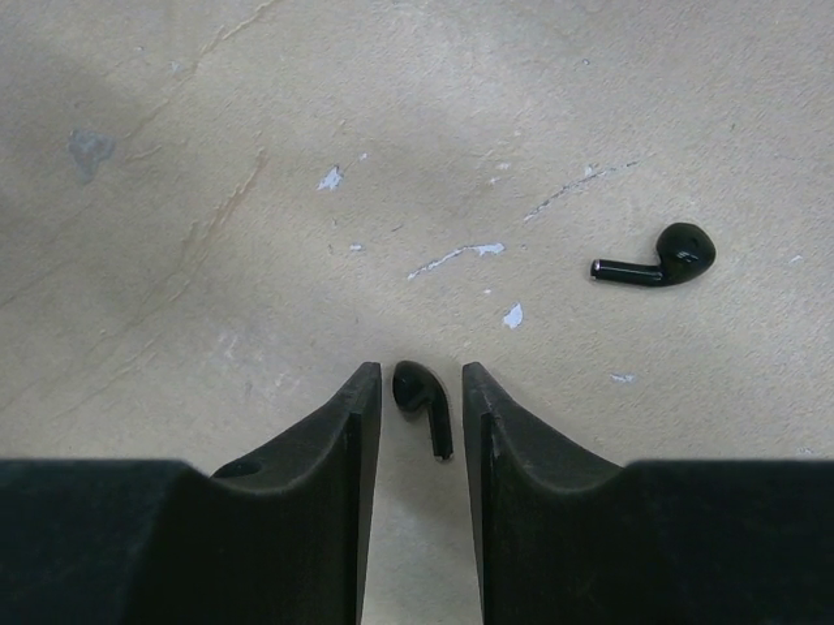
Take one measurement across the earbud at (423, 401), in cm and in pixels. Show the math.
Actual size: about 2.9 cm
Edges: (396, 364), (451, 438)
Size in the image = sqrt((451 - 396)^2 + (438 - 364)^2) = 92 px
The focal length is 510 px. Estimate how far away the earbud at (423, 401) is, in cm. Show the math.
Distance from the camera = focal length * actual size / size in the image = 510 * 2.9 / 92 = 16.1 cm
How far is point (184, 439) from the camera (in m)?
0.170
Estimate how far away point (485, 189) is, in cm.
15.5
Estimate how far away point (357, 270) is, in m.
0.161
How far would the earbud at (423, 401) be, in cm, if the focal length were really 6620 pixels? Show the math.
Distance from the camera = focal length * actual size / size in the image = 6620 * 2.9 / 92 = 208.7 cm
